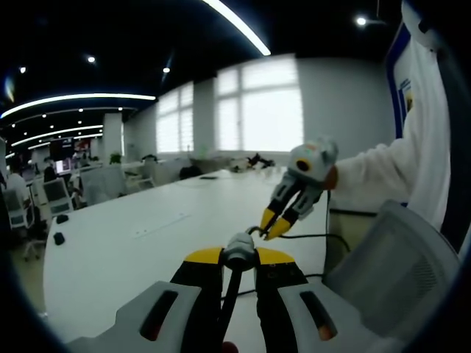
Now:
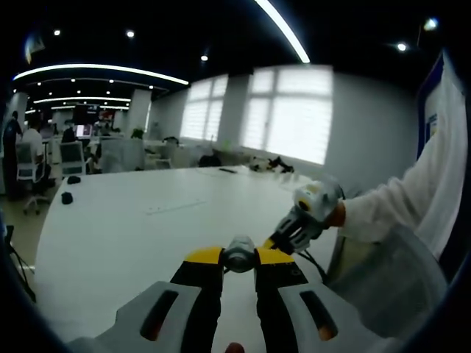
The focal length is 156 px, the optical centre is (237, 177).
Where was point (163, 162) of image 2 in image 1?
[145, 182]
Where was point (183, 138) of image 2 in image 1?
[160, 154]
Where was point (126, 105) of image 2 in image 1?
[100, 131]
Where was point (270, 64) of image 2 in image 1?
[232, 63]
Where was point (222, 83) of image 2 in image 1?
[188, 91]
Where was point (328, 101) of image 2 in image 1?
[296, 88]
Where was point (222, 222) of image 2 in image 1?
[211, 231]
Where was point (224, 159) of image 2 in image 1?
[204, 166]
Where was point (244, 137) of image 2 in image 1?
[220, 141]
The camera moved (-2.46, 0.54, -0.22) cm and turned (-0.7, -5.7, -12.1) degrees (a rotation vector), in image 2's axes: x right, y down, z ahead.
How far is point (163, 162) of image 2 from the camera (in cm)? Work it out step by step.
In image 1: (145, 182)
Lens distortion: too large to triangulate
Estimated depth ≈ 244.5 cm
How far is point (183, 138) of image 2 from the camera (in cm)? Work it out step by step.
In image 1: (160, 154)
Lens distortion: too large to triangulate
Estimated depth ≈ 424.0 cm
